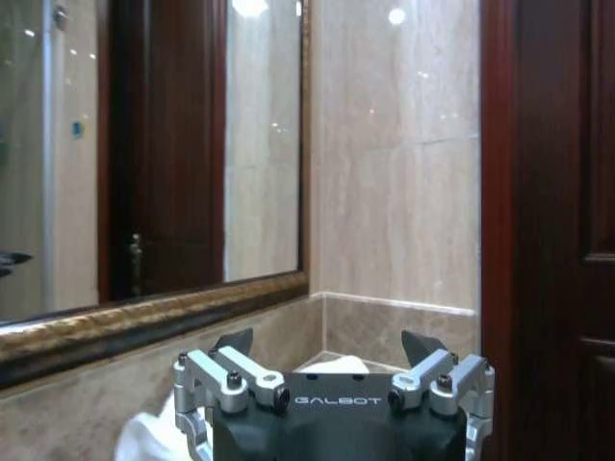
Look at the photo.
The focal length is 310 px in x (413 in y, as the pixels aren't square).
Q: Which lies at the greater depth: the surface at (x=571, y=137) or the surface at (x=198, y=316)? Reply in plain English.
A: Of the surface at (x=571, y=137) and the surface at (x=198, y=316), the one farther from the camera is the surface at (x=571, y=137).
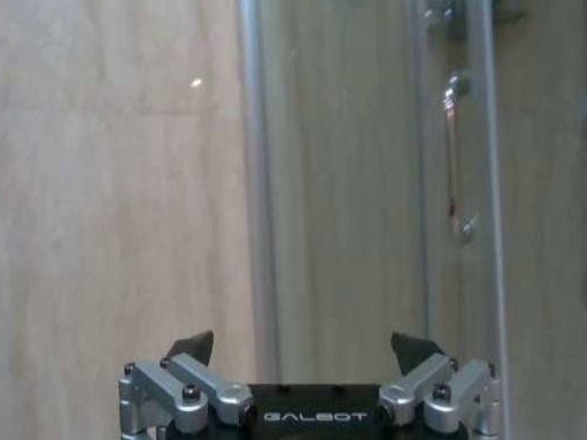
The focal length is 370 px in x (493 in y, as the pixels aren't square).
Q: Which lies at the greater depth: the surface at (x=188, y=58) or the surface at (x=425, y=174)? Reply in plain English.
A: Of the surface at (x=188, y=58) and the surface at (x=425, y=174), the one farther from the camera is the surface at (x=188, y=58).
